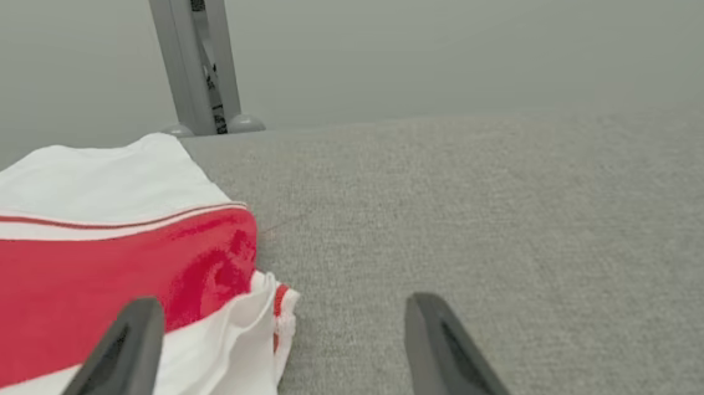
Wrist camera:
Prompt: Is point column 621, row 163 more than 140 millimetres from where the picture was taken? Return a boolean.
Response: true

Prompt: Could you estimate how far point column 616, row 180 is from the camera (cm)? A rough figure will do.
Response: That's 28 centimetres.

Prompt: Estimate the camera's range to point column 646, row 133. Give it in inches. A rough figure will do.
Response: Depth: 13 inches.

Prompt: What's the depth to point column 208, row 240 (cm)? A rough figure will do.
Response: Point column 208, row 240 sits about 22 centimetres away.

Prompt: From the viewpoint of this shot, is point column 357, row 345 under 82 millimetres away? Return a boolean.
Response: false

